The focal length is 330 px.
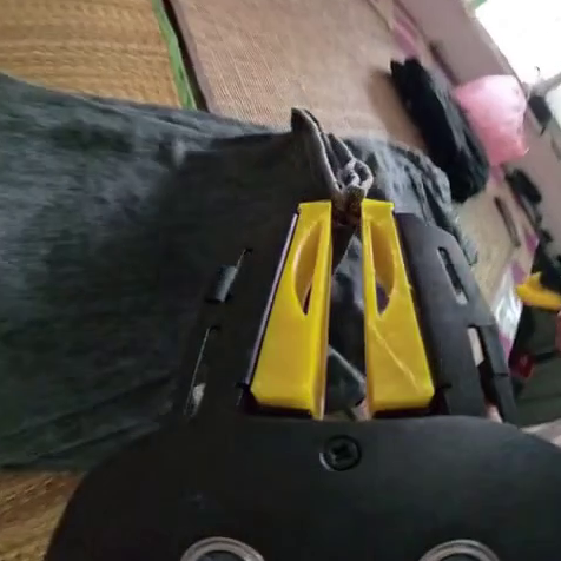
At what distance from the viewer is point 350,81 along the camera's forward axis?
0.637 metres

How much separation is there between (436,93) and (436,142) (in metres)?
0.166

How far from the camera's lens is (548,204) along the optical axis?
142.3cm

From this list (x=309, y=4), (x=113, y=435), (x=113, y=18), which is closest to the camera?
(x=113, y=435)

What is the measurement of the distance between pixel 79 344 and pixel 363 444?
0.780 ft

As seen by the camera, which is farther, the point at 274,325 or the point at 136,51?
the point at 136,51

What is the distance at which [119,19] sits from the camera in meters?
0.311

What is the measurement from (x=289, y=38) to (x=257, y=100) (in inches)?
9.67

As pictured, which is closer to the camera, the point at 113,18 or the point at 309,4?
the point at 113,18

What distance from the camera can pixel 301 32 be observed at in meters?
0.579

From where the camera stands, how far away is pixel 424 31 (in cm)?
141.6

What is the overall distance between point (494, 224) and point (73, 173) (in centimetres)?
114.1

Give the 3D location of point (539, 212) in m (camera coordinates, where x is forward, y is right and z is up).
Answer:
(1.450, 1.421, 0.308)

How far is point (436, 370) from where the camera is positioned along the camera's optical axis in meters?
0.068

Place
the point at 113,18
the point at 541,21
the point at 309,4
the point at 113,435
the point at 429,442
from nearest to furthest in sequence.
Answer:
the point at 429,442
the point at 113,435
the point at 113,18
the point at 309,4
the point at 541,21

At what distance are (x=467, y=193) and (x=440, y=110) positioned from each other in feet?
0.789

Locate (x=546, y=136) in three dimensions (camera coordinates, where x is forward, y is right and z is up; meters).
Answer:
(1.288, 1.425, 0.717)

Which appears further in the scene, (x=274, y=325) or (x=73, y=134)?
(x=73, y=134)

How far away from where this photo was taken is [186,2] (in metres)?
0.392

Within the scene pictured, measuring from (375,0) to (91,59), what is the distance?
1409 millimetres

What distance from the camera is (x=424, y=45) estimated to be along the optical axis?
1.314 m

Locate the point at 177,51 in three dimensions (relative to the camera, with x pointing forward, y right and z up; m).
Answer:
(0.359, -0.150, 0.283)

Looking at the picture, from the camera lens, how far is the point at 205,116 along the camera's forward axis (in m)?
0.340
